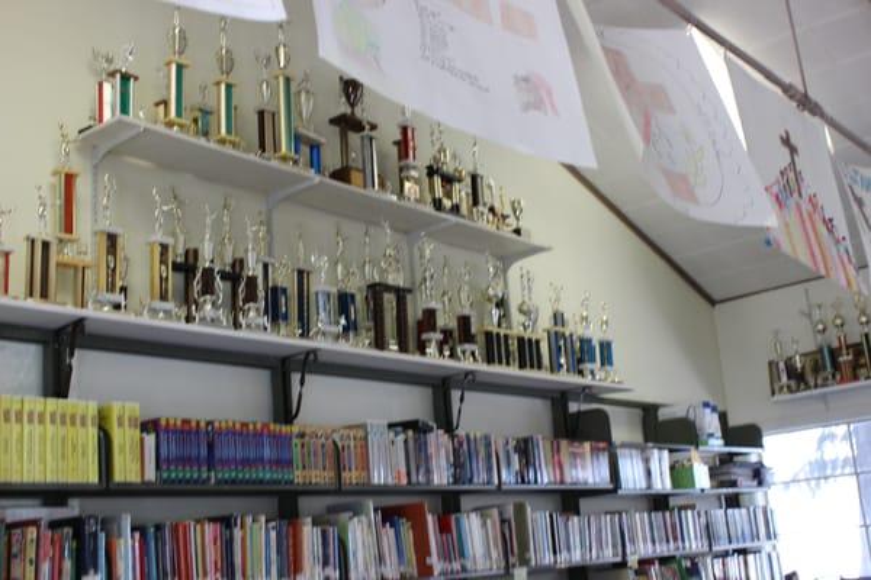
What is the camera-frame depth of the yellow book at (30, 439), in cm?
272.5
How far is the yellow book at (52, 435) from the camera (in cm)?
277.9
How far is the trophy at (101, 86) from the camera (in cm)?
340.4
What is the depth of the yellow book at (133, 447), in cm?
295.4
